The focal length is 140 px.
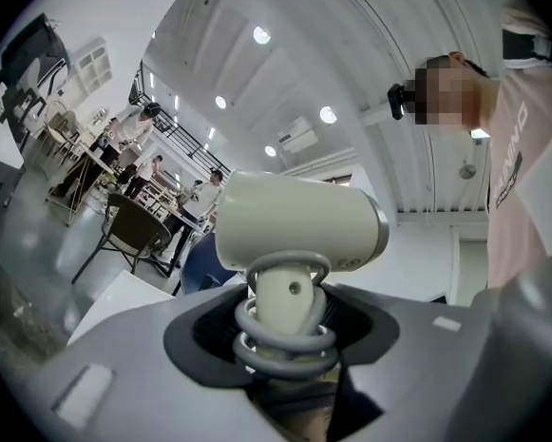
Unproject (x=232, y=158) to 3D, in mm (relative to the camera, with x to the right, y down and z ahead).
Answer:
(-2202, -3111, 6677)

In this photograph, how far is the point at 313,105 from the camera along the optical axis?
158.68 inches

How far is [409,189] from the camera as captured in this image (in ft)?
5.61

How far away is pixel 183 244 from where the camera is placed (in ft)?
5.69

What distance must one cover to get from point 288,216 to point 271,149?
642.7 centimetres

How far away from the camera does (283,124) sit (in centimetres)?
528.4

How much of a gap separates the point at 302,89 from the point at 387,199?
456.5 centimetres

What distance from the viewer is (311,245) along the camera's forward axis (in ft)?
0.28

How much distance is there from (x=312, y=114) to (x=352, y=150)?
1.98 metres

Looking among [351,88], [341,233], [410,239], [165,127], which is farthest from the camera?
[165,127]

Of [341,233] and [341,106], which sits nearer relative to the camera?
[341,233]

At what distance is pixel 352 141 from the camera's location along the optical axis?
1.37 m

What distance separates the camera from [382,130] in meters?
1.27

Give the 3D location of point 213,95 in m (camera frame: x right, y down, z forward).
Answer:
(-2.980, -5.742, 5.043)

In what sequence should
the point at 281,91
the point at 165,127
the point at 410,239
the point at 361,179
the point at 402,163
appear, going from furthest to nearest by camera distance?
the point at 165,127 → the point at 281,91 → the point at 361,179 → the point at 410,239 → the point at 402,163

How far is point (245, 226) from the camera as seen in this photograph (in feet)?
0.27

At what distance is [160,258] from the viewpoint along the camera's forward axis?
75.91 inches

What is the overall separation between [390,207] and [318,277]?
2551mm

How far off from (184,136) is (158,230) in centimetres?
687.8

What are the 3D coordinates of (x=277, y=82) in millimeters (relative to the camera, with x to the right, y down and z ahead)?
(3, -4848, 3801)

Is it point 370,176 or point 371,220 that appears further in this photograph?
point 370,176

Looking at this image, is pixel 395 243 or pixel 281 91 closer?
pixel 395 243

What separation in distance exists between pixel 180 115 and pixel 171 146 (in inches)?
102.90
